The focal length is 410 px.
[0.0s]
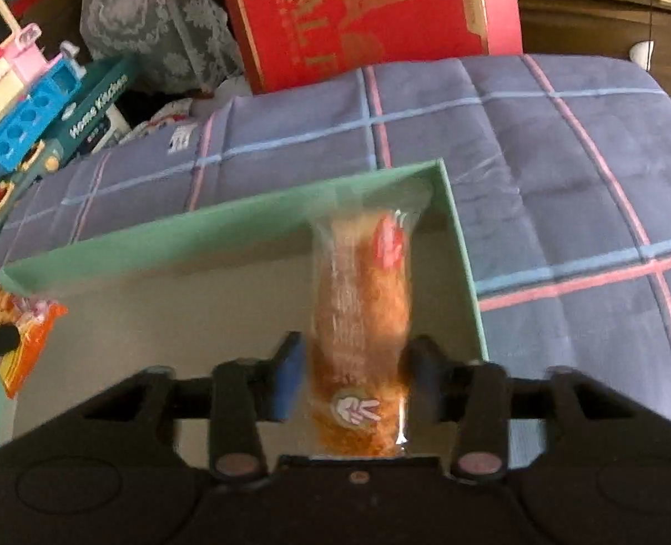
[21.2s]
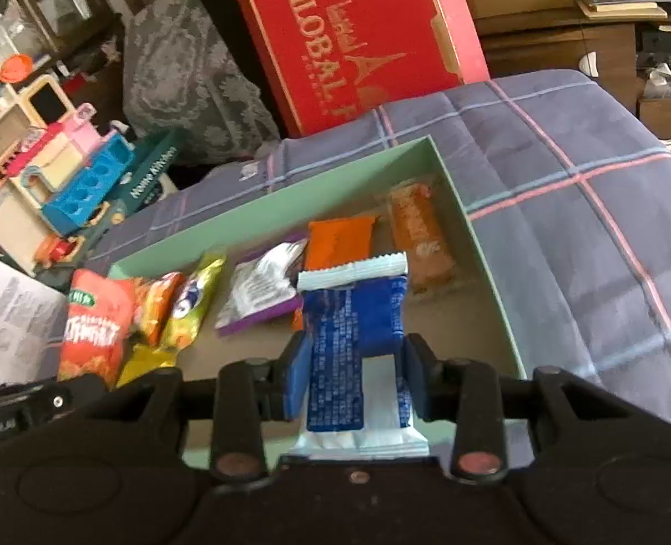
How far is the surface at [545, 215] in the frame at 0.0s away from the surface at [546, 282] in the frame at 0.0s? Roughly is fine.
0.05 metres

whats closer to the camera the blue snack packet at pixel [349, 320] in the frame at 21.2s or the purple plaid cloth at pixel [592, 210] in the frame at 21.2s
the blue snack packet

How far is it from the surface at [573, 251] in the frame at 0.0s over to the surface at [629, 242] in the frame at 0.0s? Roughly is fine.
0.04 metres

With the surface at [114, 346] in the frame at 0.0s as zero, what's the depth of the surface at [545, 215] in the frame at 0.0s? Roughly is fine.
-0.04 metres

